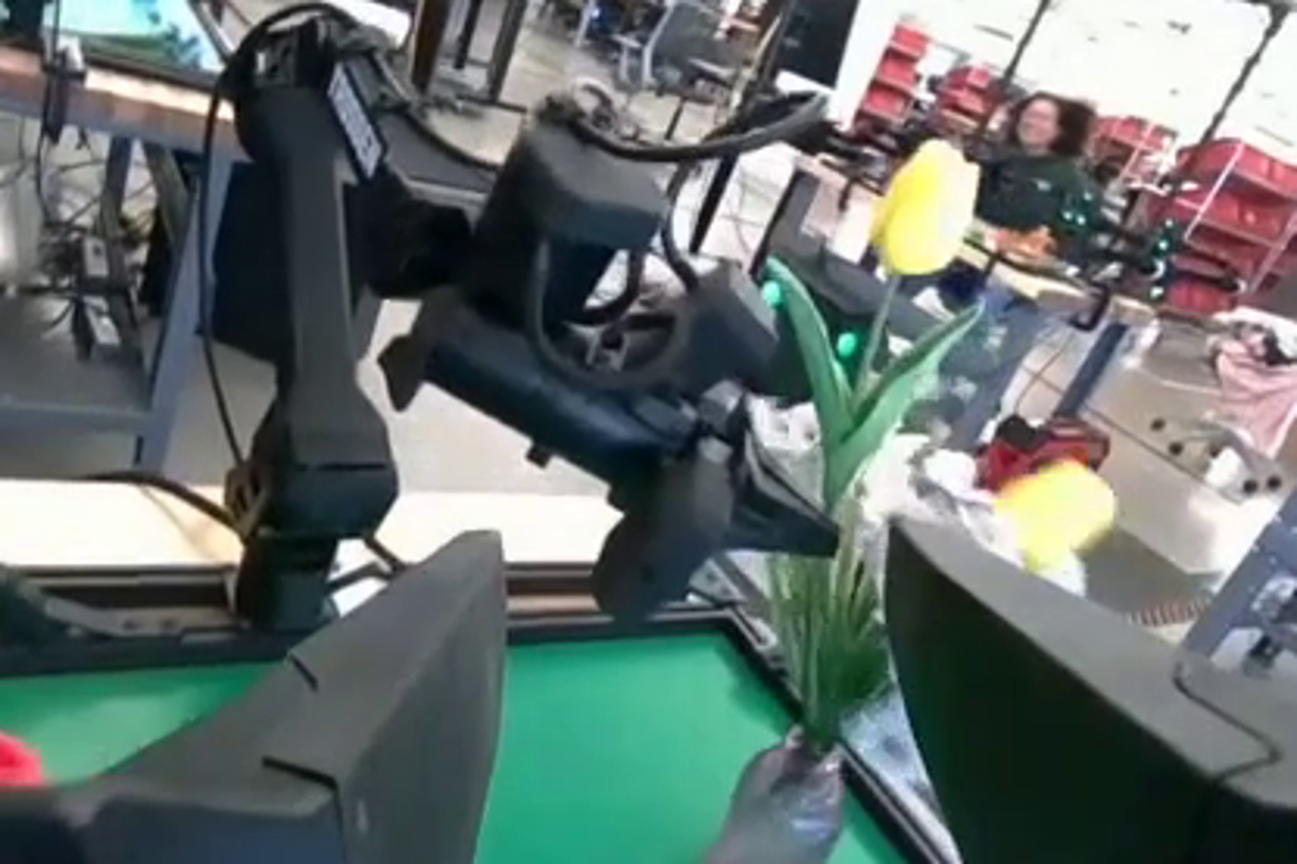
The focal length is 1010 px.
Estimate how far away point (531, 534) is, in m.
0.874
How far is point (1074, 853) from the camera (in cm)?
7.2
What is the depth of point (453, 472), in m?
2.568
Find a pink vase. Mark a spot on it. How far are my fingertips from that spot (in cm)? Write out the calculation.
Where the fingertips would meet: pixel (683, 576), depth ≈ 10.9 cm
Pink vase: pixel (777, 846), depth ≈ 54.4 cm
Forward = object depth - fingertip depth = 54.4 - 10.9 = 43.5 cm
Right of the fingertips ≈ 9.4 cm
Down from the fingertips ≈ 22.1 cm
Total distance = √(forward² + right² + down²) = √(43.5² + 9.4² + 22.1²) = 49.7 cm
